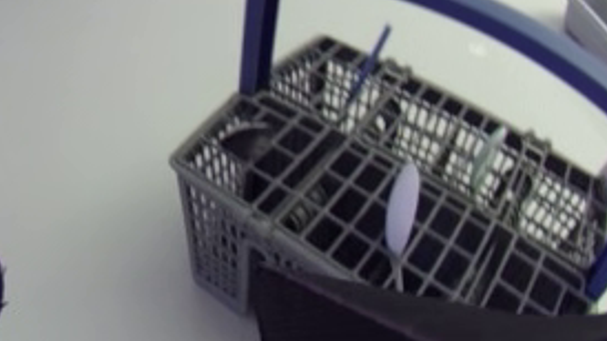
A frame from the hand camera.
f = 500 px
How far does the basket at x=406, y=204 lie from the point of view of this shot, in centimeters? 21 centimeters
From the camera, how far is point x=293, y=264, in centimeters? 24 centimeters
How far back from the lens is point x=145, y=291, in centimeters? 32 centimeters
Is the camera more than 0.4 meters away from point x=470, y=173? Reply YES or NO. NO
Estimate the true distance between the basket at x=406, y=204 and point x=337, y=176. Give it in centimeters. 5 centimeters
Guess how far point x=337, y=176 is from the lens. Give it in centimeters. 25 centimeters
